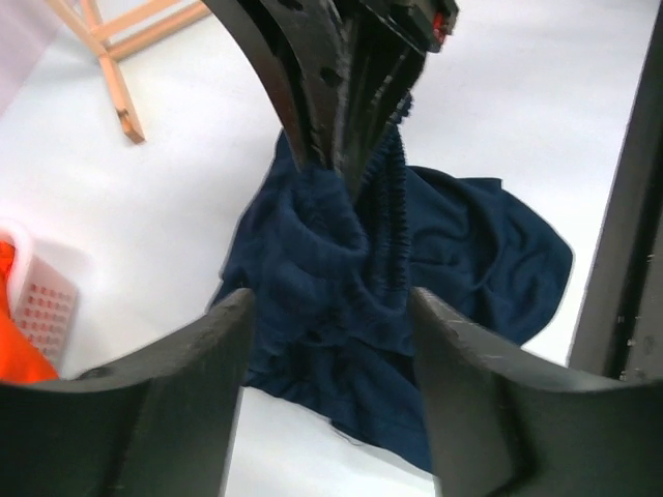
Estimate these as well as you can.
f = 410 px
The TCP must translate sideways to align with the white basket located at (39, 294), by 25.7 cm to the left.
The side-to-side move that centers the gripper on the orange garment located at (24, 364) is 20.8 cm to the left.
The distance from the camera to the orange garment is 27.1 cm.
